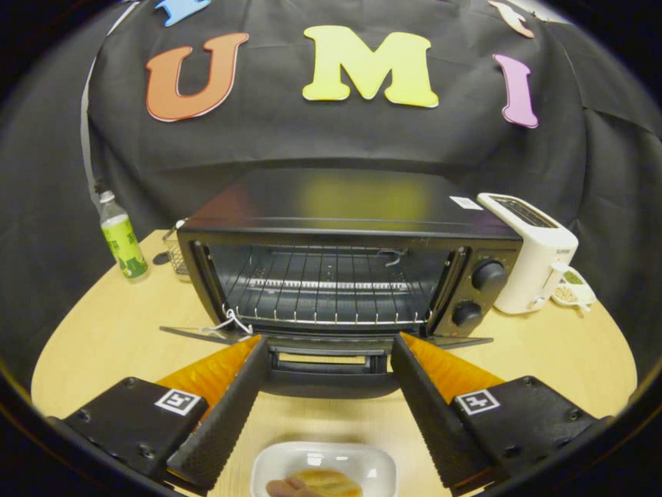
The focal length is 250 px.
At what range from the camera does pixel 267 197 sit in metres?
0.250

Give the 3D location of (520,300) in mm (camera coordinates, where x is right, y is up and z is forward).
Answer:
(274, -86, 281)

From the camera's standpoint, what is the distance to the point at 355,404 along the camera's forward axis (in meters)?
0.210

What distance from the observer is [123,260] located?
1.123 feet

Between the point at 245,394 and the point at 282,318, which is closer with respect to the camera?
the point at 245,394

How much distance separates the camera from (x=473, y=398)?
0.062 meters

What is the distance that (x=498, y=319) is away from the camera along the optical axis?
0.304 m

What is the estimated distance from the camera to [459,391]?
7.6 centimetres

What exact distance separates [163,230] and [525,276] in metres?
0.787

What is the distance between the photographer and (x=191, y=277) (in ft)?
0.716

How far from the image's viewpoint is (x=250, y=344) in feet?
0.442

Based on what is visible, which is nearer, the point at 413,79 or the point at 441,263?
the point at 441,263

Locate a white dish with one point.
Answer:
(366, 459)

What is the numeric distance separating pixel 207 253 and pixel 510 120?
0.774m

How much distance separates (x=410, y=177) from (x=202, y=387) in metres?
0.349

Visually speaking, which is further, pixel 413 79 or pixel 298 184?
pixel 413 79

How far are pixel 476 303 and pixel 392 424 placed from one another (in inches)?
6.44

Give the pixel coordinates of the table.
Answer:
(96,340)

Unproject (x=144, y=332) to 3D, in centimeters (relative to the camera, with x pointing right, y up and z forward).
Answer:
(-28.0, -14.3, 28.0)
